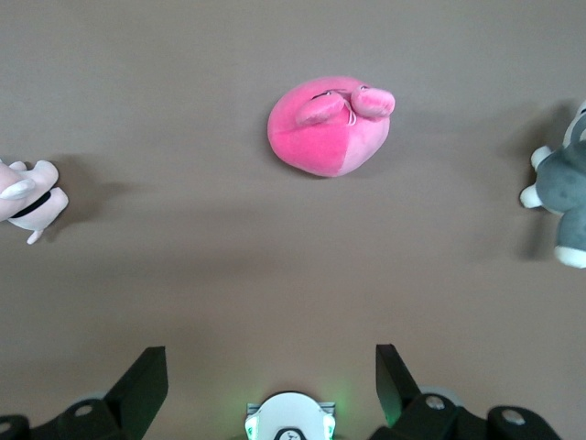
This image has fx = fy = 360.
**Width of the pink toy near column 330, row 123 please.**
6.6 inches

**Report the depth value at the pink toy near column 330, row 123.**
18.8 inches

